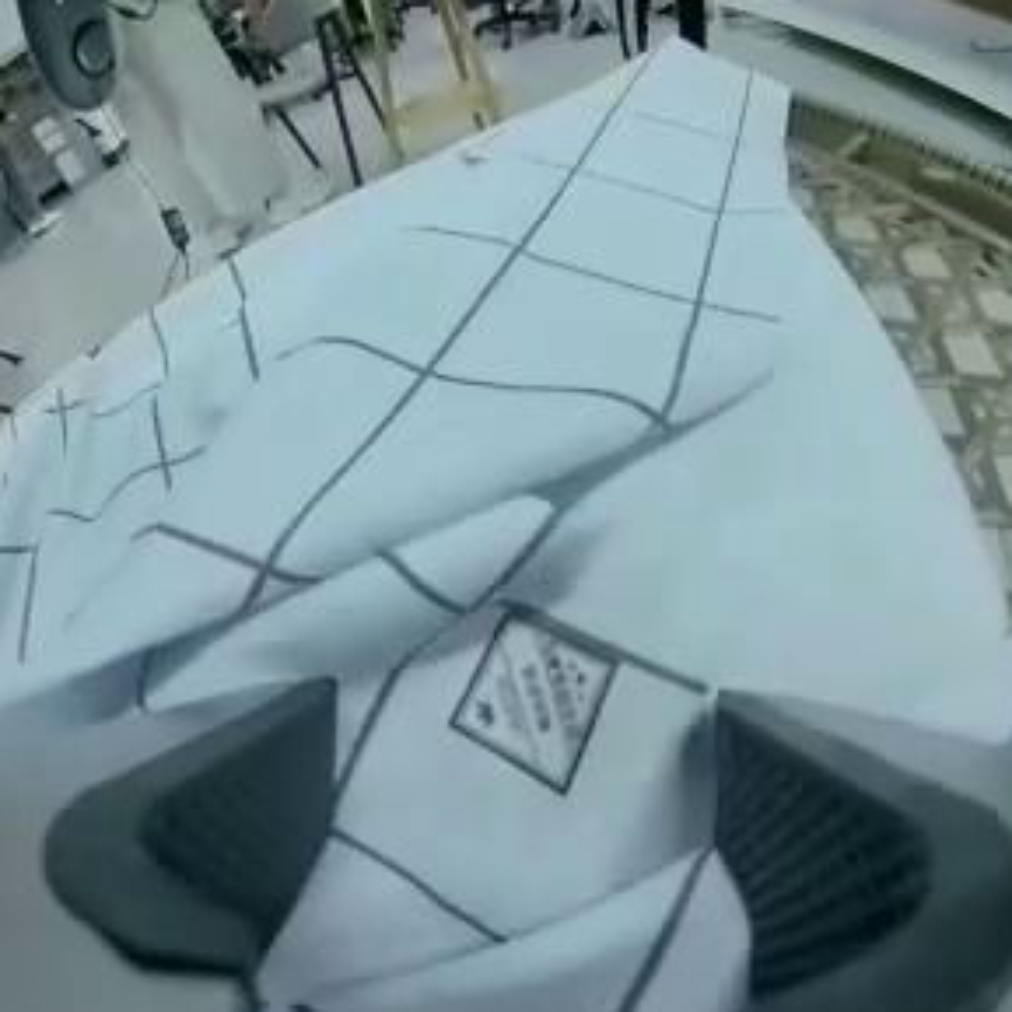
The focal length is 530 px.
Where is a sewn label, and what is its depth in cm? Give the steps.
Pixel: (544, 695)
Opposite edges: (506, 759), (564, 643)
Span in pixels = √((564 − 506)² + (759 − 643)²) = 130 px
Physical span ≈ 3.3 cm
Distance = focal length × physical span / span in pixels = 530 × 3.3 / 130 = 13.5 cm
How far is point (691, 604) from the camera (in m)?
0.137
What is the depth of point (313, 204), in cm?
181.5
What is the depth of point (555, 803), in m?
0.113
